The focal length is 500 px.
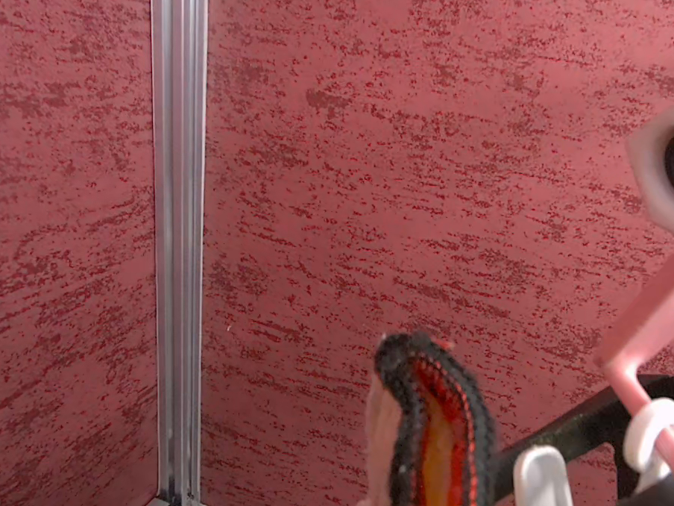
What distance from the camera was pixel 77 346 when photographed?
0.49m

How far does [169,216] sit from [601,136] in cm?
41.5

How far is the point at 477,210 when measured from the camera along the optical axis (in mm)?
439

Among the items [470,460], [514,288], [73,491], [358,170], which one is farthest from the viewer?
[73,491]

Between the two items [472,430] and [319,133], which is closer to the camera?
[472,430]

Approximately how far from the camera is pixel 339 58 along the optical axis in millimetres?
463

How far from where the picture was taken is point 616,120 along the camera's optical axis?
374 millimetres

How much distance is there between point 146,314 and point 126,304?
0.04 meters

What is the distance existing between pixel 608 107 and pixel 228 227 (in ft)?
1.25

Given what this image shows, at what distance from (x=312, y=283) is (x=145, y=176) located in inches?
7.17

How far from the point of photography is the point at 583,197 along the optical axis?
1.303ft

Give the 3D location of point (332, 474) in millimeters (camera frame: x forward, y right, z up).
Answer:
(583, -3, -241)

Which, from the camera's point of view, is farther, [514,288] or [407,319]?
[407,319]

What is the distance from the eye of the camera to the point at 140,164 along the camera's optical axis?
0.52 meters

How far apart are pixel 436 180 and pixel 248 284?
23.3 cm

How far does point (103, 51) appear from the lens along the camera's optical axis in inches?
18.13

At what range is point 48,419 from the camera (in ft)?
1.58

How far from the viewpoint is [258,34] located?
1.610ft

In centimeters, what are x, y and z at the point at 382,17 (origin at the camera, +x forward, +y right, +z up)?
(43.9, 4.2, 18.6)

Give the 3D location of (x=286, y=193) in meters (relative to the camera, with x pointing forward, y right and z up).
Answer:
(0.519, -0.044, 0.053)

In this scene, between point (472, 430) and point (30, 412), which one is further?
point (30, 412)

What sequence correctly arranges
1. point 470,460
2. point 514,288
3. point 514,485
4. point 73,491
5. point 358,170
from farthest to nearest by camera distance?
point 73,491, point 358,170, point 514,288, point 514,485, point 470,460

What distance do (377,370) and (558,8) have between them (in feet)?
1.25
